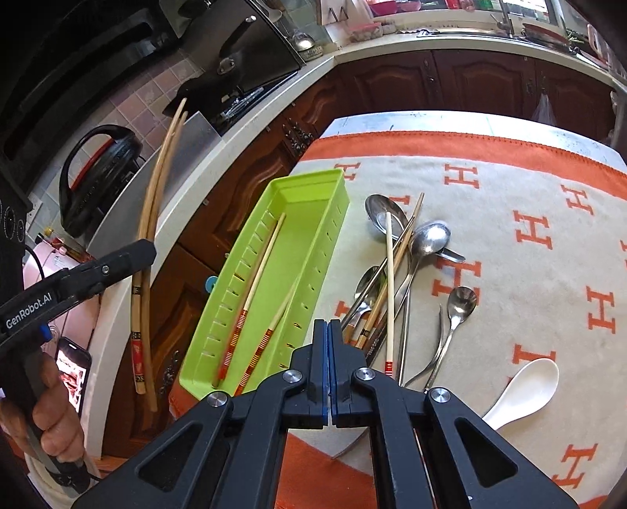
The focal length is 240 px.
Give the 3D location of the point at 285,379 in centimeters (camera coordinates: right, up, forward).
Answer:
(-1.4, -3.9, 7.8)

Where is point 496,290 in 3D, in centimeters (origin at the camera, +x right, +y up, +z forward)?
(15.7, -2.0, 17.9)

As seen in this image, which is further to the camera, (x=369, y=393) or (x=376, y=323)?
(x=376, y=323)

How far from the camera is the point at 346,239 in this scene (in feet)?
0.92

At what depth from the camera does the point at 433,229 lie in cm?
23.2

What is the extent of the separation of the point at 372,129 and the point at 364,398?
0.46m

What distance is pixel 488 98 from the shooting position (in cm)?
52.0

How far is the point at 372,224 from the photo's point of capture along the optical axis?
0.28 metres

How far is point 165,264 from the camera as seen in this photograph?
0.36 metres

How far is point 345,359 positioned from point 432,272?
16.1 centimetres

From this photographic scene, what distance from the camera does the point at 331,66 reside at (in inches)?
24.21

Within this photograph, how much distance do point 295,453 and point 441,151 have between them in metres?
0.41

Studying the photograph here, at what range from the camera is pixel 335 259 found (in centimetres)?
27.2

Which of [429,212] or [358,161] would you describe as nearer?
[429,212]

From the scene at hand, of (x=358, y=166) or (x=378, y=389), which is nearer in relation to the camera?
(x=378, y=389)

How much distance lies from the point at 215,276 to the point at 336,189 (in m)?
0.32

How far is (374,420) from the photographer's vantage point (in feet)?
0.21
